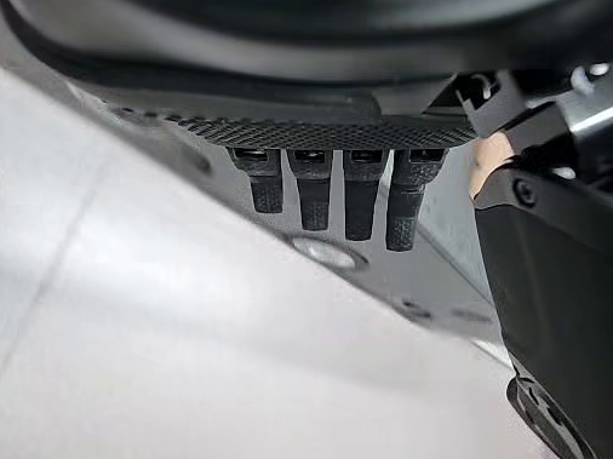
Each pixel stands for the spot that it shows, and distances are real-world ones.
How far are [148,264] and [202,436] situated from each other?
1.214 feet

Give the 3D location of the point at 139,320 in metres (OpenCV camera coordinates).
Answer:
(-0.293, 0.162, 0.664)

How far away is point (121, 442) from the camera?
0.64 meters

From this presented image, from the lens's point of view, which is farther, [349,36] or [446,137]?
[446,137]

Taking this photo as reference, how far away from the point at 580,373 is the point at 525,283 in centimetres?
2.1

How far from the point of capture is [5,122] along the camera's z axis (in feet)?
1.82

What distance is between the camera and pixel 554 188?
61mm

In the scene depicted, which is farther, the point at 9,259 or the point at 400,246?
the point at 9,259

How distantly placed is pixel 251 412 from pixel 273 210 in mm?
785

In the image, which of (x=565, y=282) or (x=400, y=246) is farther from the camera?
(x=400, y=246)

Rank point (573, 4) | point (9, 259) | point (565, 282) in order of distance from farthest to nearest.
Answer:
point (9, 259) > point (565, 282) > point (573, 4)

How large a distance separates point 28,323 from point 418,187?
2.070 feet

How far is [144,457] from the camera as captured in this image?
661 millimetres

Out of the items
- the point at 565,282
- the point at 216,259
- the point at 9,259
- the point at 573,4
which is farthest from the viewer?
the point at 216,259

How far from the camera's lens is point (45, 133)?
0.58m

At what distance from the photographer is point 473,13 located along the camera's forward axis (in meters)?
0.05

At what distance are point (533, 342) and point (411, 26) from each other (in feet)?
0.24

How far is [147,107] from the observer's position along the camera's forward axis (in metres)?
0.07

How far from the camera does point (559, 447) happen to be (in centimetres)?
8.9

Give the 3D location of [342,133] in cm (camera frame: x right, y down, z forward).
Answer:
(0.9, -2.2, 8.8)

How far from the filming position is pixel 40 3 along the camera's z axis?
53 millimetres

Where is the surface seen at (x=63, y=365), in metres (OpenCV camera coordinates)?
(-0.376, 0.212, 0.587)

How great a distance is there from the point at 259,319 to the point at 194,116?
2.624 feet
